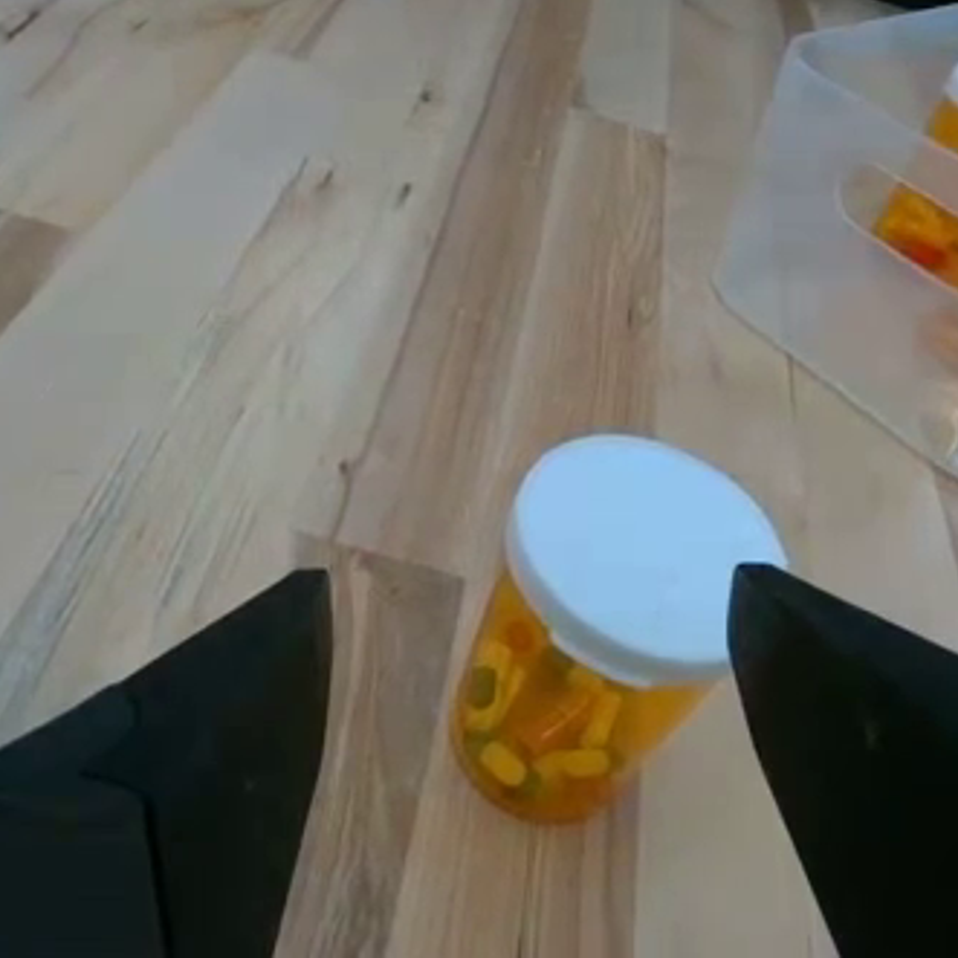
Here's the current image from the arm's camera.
1. Is the pill bottle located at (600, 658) narrow enough to fit in the gripper, which opens to 70 millimeters?
A. No
B. Yes
B
2. Does the white cap located at (638, 525) need to be pushed right or left to be horizontally centred in the photo?
A. left
B. right
A
3. Toward the white cap located at (638, 525), how far does the pill bottle located at (600, 658) need to go in each camera direction: left/right, up/down, forward/back?
right: 8 millimeters, up: 19 millimeters and forward: 13 millimeters
